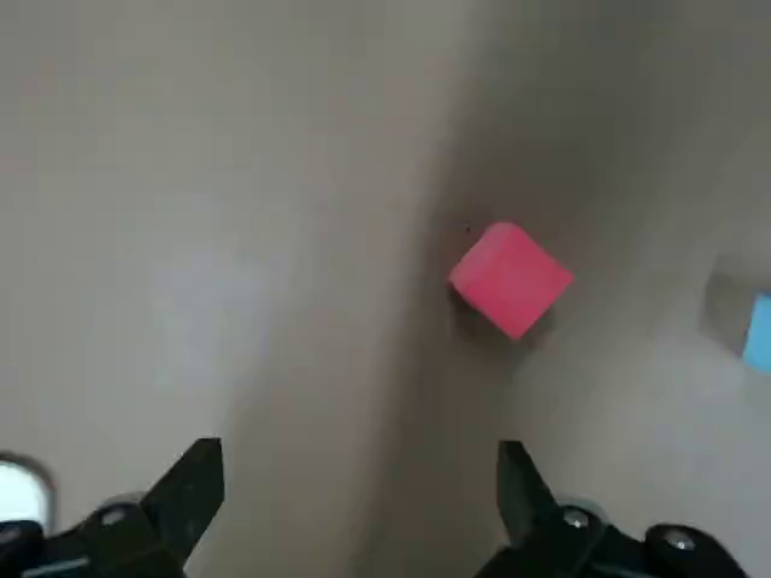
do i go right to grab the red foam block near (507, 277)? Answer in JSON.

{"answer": true}

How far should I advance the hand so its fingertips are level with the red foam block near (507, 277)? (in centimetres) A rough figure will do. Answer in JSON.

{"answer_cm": 19}

